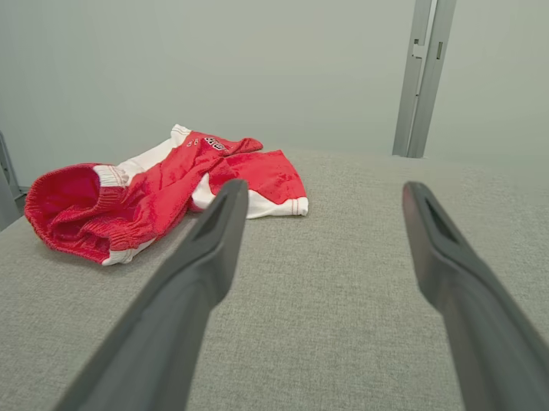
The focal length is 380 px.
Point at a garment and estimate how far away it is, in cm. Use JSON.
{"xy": [103, 207], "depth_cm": 32.0}
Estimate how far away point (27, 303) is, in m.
0.274
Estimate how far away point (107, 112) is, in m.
0.903
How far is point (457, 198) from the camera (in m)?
0.429
